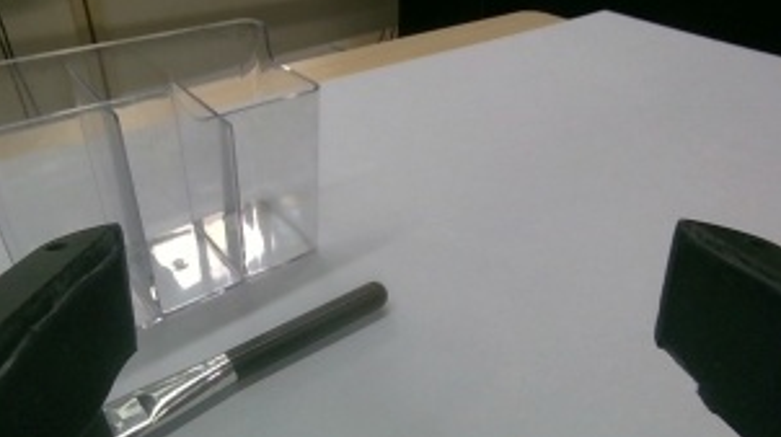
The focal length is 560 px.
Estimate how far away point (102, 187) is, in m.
0.19
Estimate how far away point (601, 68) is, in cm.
49.7
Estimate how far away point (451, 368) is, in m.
0.22
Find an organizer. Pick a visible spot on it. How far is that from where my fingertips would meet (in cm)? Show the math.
Where the fingertips would meet: pixel (387, 243), depth ≈ 11.4 cm
Organizer: pixel (146, 133), depth ≈ 19.2 cm
Forward = object depth - fingertip depth = 19.2 - 11.4 = 7.8 cm
Right of the fingertips ≈ -7.6 cm
Down from the fingertips ≈ -3.3 cm
Straight-line distance = √(forward² + right² + down²) = √(7.8² + (-7.6)² + (-3.3)²) = 11.4 cm
